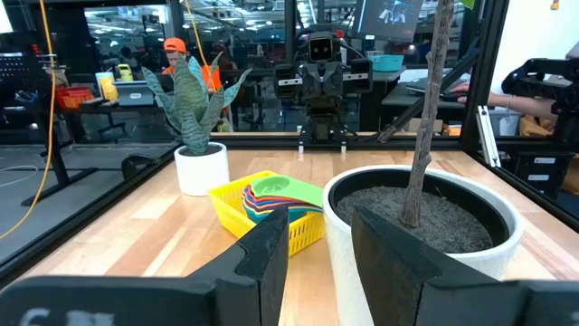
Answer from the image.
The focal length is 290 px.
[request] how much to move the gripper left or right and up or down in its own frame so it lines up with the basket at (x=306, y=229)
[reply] right: 7 mm; down: 144 mm
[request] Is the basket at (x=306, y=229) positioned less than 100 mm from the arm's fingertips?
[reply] no
